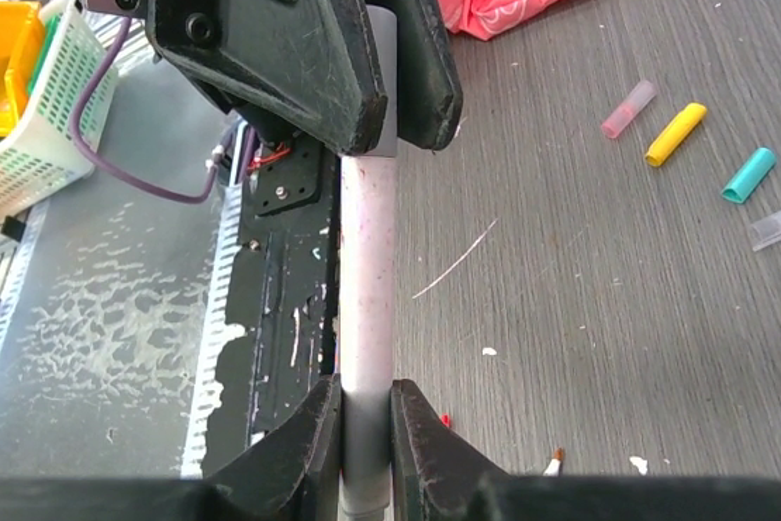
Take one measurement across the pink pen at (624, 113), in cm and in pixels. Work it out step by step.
Physical span ≈ 4.4 cm
Endpoints: (605, 134), (652, 83)
Span in the image = √((652 − 605)² + (134 − 83)²) = 69 px
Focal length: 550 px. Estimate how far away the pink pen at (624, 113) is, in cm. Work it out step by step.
Distance = focal length × physical span ÷ span in the image = 550 × 4.4 ÷ 69 = 35.1 cm
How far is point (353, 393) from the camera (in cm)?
13.2
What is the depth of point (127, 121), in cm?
72.0
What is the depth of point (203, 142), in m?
0.61
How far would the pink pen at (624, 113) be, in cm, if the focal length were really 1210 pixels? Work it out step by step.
Distance = focal length × physical span ÷ span in the image = 1210 × 4.4 ÷ 69 = 77.2 cm
